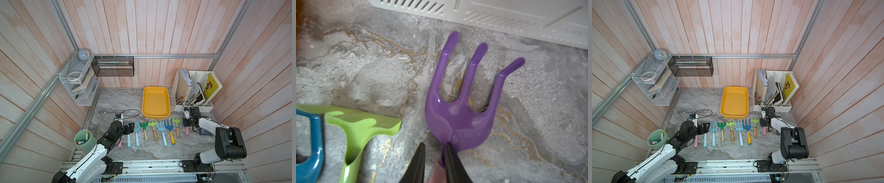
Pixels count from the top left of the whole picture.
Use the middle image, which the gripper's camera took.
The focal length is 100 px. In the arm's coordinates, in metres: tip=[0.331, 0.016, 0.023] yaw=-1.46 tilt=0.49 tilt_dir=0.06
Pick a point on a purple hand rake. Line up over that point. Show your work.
Purple hand rake: pixel (455, 120)
Going straight down, the gripper lands at: (436, 140)
Gap right in the image ≈ 0.019 m
Gap up in the image ≈ 0.023 m
Image right, in the arm's axes = (cos(yaw), sin(yaw)) = (cos(-1.46), sin(-1.46)) = (0.111, -0.994)
Image up, in the arm's axes = (-sin(yaw), cos(yaw)) = (0.994, 0.111)
Move = gap right * image right + gap up * image up = 0.019 * (0.111, -0.994) + 0.023 * (0.994, 0.111) = (0.025, -0.016) m
New position = tip + move = (0.331, 0.016) + (0.025, -0.016) = (0.356, 0.000) m
Distance to move = sqrt(0.025^2 + (-0.016)^2) = 0.030 m
Lined up already (within 0.02 m)? 0.030 >= 0.02, so no
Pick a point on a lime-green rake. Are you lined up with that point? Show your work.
Lime-green rake: pixel (359, 124)
Going straight down, the gripper lands at: (436, 140)
Gap right in the image ≈ -0.073 m
Gap up in the image ≈ 0.019 m
Image right, in the arm's axes = (cos(yaw), sin(yaw)) = (cos(-1.46), sin(-1.46)) = (0.111, -0.994)
Image up, in the arm's axes = (-sin(yaw), cos(yaw)) = (0.994, 0.111)
Move = gap right * image right + gap up * image up = -0.073 * (0.111, -0.994) + 0.019 * (0.994, 0.111) = (0.011, 0.075) m
New position = tip + move = (0.331, 0.016) + (0.011, 0.075) = (0.342, 0.091) m
Distance to move = sqrt(0.011^2 + 0.075^2) = 0.076 m
Lined up (within 0.02 m)? 0.076 >= 0.02, so no
